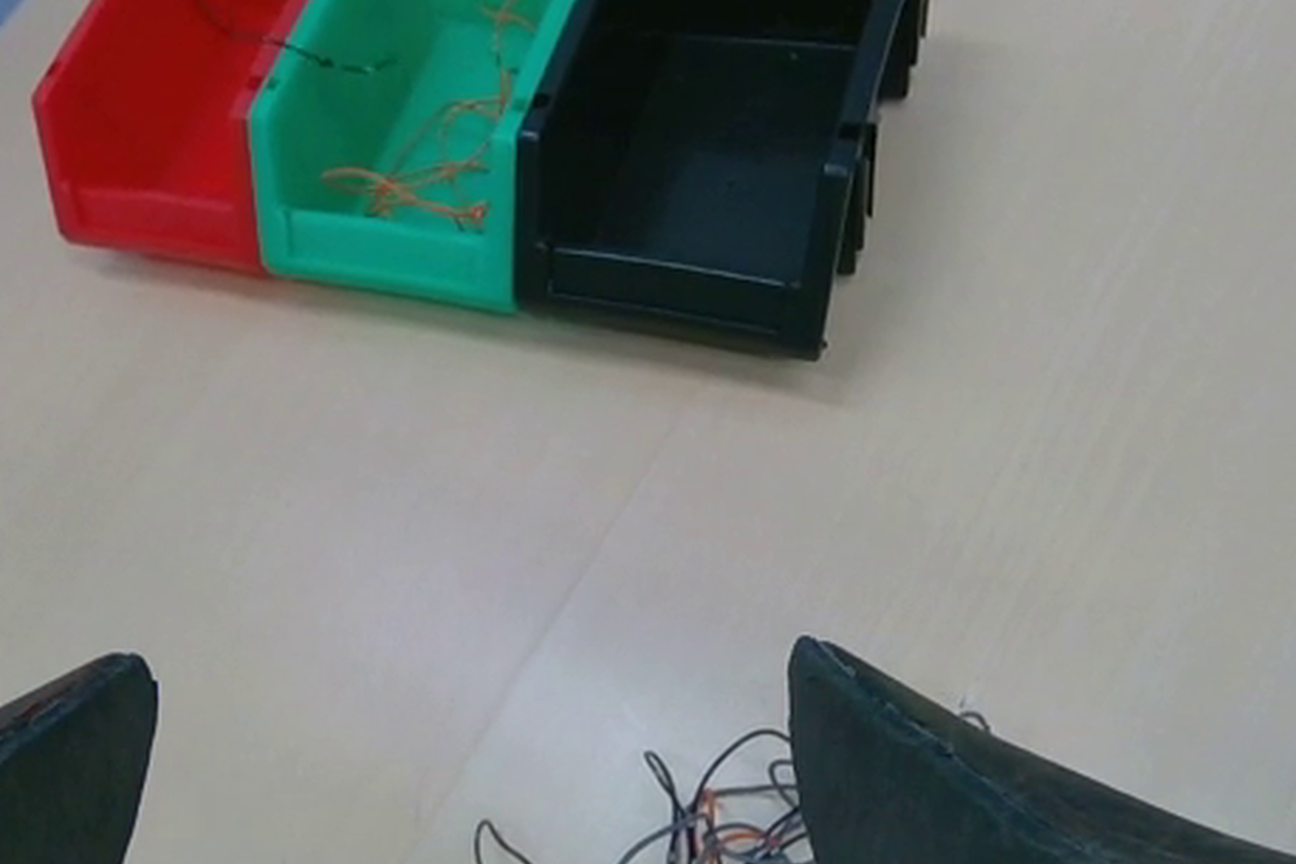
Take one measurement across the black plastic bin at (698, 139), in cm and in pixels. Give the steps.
Physical size ≈ 11.9 cm
Edge pixels: (550, 60), (873, 117)
Size in pixels = √((873 − 550)² + (117 − 60)²) = 328 px
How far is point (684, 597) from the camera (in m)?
0.40
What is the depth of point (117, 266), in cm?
54.0
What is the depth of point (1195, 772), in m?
0.33
